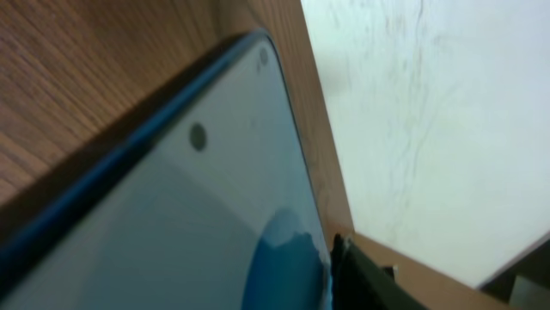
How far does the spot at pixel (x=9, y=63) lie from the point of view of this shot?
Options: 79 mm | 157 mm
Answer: 157 mm
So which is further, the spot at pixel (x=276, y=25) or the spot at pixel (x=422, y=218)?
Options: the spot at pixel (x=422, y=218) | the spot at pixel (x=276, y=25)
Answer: the spot at pixel (x=422, y=218)
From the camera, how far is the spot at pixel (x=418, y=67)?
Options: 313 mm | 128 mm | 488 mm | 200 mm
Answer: 313 mm
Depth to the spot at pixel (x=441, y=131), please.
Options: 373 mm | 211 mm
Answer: 373 mm
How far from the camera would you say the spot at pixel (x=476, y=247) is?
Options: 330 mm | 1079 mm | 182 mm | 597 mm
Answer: 597 mm
